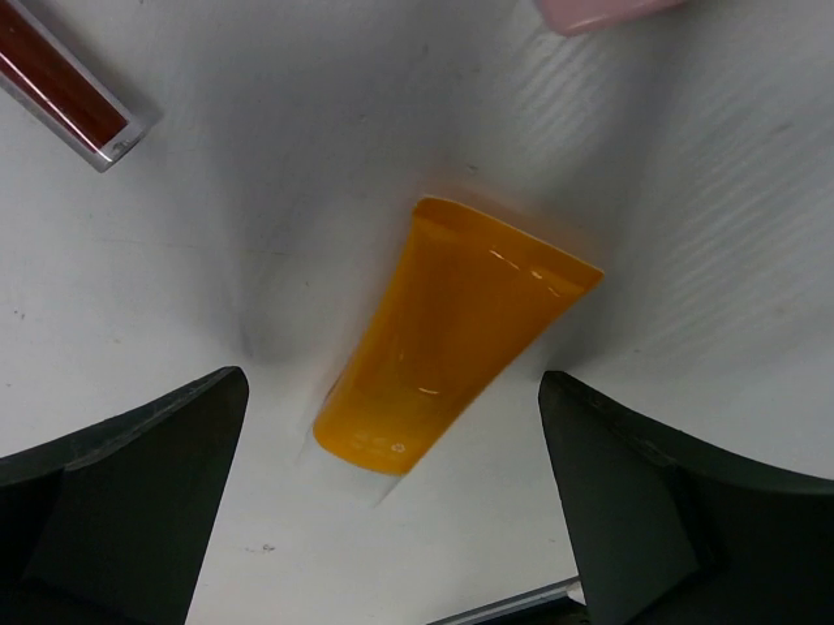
> How far ahead of the fingertips, along the gripper's axis, is the red gloss tube at [42, 74]? Reply in plain English.
Along where the gripper points, the separation between its tips and the red gloss tube at [42, 74] is 0.009 m.
> I need to know whether the orange tube at [476, 289] is less than 0.09 m from the hand's fingertips. Reply YES or NO.
YES
> How far does the red gloss tube at [42, 74] sit to either side of the jaws? Reply in plain English.
Lining my fingers up with the red gloss tube at [42, 74] takes a sideways move of 0.061 m left.
